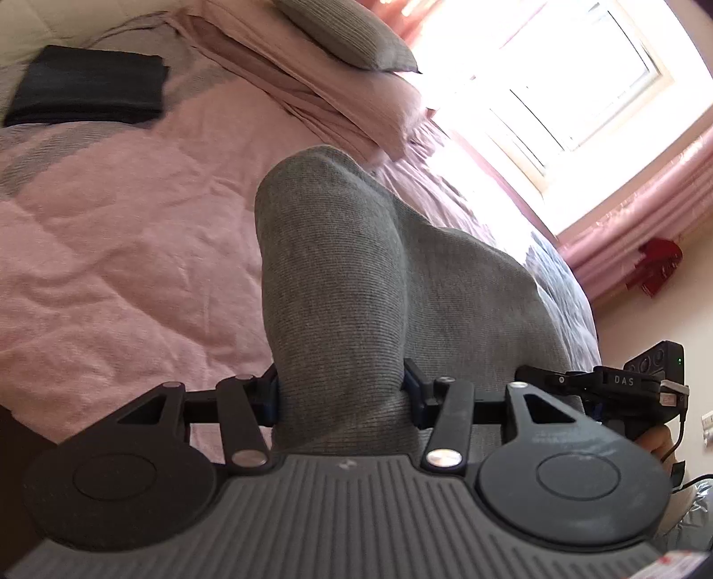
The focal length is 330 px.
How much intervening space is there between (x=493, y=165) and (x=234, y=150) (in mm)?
1856

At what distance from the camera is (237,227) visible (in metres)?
0.501

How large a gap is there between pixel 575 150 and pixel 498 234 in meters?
2.011

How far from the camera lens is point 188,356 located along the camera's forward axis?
0.340 m

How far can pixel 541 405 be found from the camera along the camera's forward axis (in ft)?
0.260

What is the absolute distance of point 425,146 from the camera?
1116 millimetres

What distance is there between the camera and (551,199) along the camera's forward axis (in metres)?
2.307

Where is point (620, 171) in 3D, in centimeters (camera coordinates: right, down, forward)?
(186.4, -76.4, 162.2)

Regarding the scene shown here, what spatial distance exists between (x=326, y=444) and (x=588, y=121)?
120.45 inches

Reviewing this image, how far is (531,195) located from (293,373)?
259.7 cm

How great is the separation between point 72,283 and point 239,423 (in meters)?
0.368

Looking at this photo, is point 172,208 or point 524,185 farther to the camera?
point 524,185

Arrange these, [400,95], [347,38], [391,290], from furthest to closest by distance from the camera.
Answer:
[400,95]
[347,38]
[391,290]

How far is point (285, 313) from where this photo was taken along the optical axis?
12.1 cm

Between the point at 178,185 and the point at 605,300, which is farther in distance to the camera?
the point at 605,300

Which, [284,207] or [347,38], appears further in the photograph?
[347,38]

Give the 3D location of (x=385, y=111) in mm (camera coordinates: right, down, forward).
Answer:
(88, -418, 737)

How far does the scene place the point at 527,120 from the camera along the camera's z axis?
7.371 feet

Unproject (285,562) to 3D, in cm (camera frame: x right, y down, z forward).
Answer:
(-0.9, 4.1, 3.5)

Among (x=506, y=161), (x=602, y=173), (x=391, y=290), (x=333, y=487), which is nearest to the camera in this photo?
(x=333, y=487)

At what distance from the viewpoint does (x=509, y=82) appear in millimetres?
2040

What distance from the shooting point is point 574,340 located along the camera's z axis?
3.485ft

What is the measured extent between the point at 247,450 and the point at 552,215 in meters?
2.681
